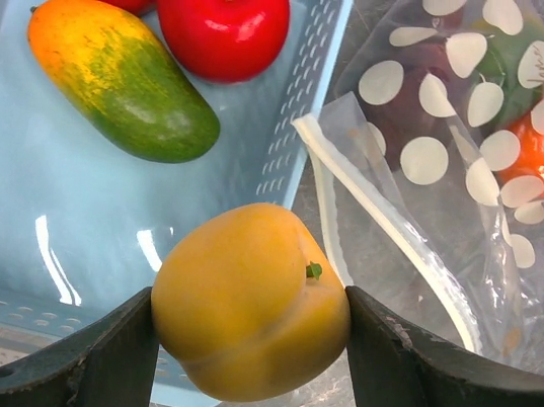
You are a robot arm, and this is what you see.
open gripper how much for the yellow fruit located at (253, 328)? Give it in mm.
55
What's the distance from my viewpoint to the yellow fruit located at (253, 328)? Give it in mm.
110
